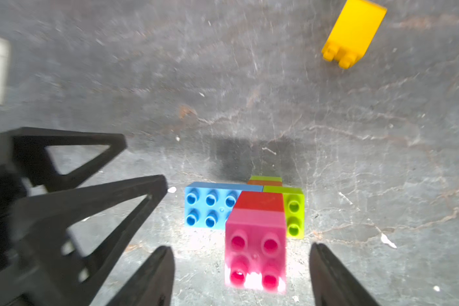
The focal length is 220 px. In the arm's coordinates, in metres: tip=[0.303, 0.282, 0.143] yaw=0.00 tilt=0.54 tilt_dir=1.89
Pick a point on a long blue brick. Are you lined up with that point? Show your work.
Long blue brick: pixel (209, 199)
Spot straight below the gripper: (248, 240)
Error right in the picture ≈ -0.041 m
Error up in the picture ≈ 0.003 m
Picture right, in the arm's axes = (cos(yaw), sin(yaw)) = (cos(0.00), sin(0.00)) = (1.000, 0.000)
Picture up, in the arm's axes = (-sin(yaw), cos(yaw)) = (0.000, 1.000)
Move = error right * picture right + error up * picture up = -0.041 * (1.000, 0.000) + 0.003 * (0.000, 1.000) = (-0.041, 0.003) m
New position = tip + move = (0.303, 0.282) + (-0.041, 0.003) = (0.262, 0.285) m
Distance to move = sqrt((-0.041)^2 + 0.003^2) = 0.041 m
Lined up (within 0.02 m)? 0.041 >= 0.02, so no
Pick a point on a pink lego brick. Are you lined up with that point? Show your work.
Pink lego brick: pixel (255, 250)
Spot straight below the gripper: (248, 240)
Error right in the picture ≈ 0.004 m
Error up in the picture ≈ -0.005 m
Picture right, in the arm's axes = (cos(yaw), sin(yaw)) = (cos(0.00), sin(0.00)) = (1.000, 0.000)
Picture up, in the arm's axes = (-sin(yaw), cos(yaw)) = (0.000, 1.000)
Move = error right * picture right + error up * picture up = 0.004 * (1.000, 0.000) + (-0.005) * (0.000, 1.000) = (0.004, -0.005) m
New position = tip + move = (0.303, 0.282) + (0.004, -0.005) = (0.307, 0.277) m
Distance to move = sqrt(0.004^2 + (-0.005)^2) = 0.006 m
Lined up (within 0.02 m)? 0.006 < 0.02, so yes
